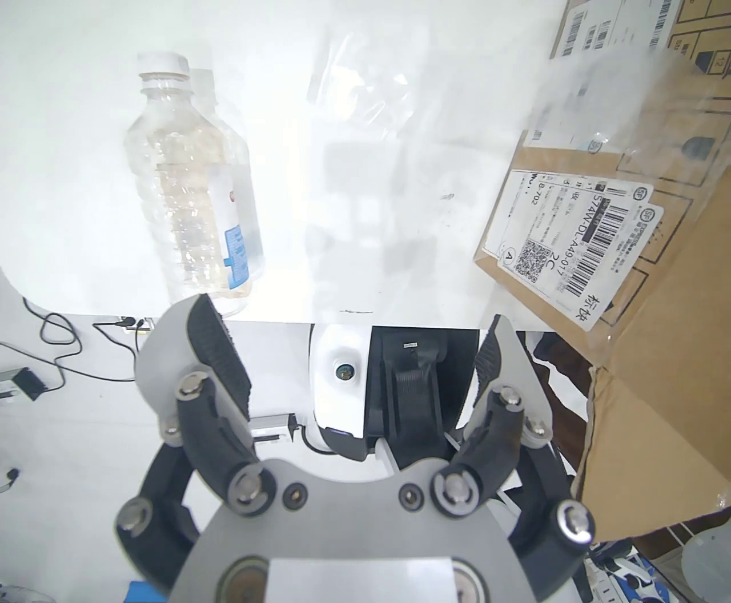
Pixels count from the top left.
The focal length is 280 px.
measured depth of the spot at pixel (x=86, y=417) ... 44.5 in
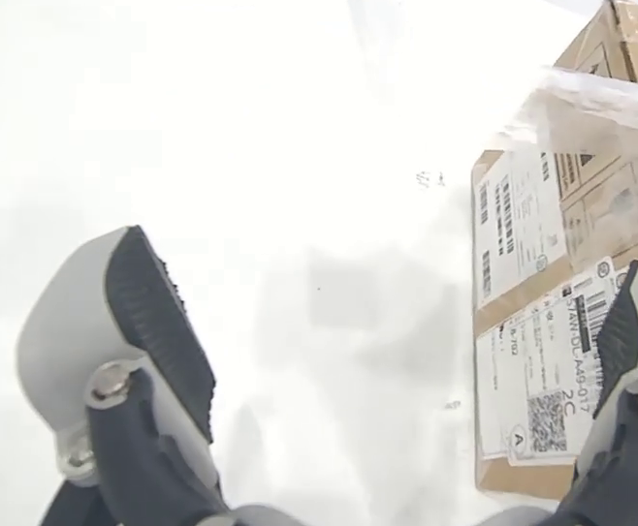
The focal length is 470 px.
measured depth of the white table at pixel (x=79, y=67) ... 12.9 in
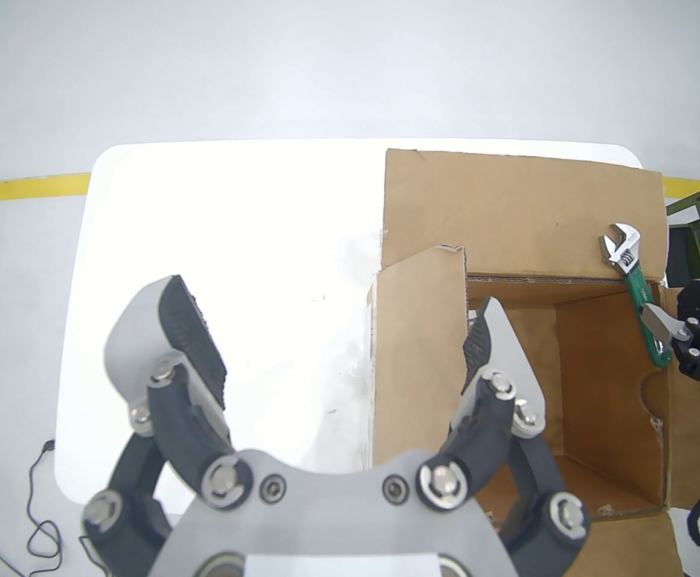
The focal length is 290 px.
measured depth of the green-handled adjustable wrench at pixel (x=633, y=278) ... 11.3 in
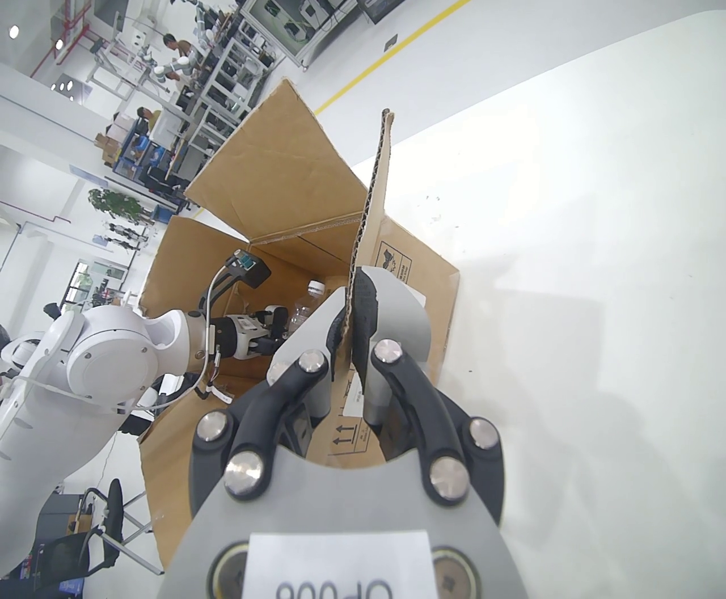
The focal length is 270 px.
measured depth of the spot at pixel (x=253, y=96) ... 173.9 in
